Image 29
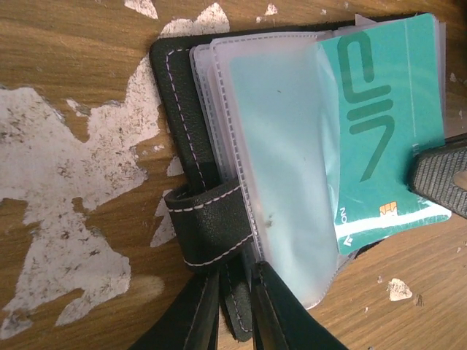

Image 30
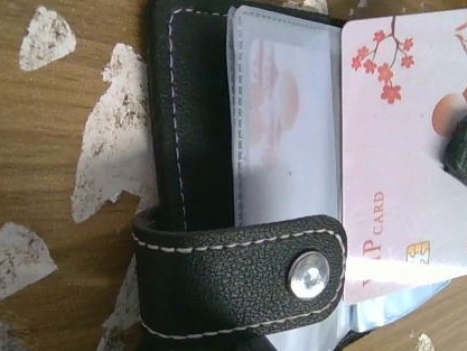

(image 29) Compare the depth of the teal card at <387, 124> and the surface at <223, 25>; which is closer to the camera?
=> The surface at <223, 25> is the nearer one.
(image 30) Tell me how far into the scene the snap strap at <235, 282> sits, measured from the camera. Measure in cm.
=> Roughly 7.6 cm.
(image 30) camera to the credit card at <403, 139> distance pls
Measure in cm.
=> The credit card at <403, 139> sits about 13.1 cm away.
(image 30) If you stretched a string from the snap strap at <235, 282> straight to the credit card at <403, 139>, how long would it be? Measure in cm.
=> Around 7.8 cm.
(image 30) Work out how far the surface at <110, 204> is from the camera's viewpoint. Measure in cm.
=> Roughly 8.3 cm.
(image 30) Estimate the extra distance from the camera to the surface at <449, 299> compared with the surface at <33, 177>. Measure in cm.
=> The surface at <449, 299> is 15.8 cm farther back.
